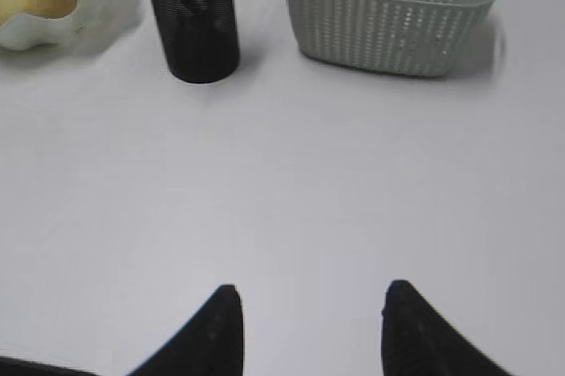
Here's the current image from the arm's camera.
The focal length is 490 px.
* **tool-frame move to the basket located at (389, 35):** 7.5cm to the right, then 4.2cm up, then 38.4cm forward
* **sideways move to the pen holder located at (195, 39):** 10.3cm to the left
* **fingertips to the pen holder located at (195, 39) along approach axis:** 38.5cm
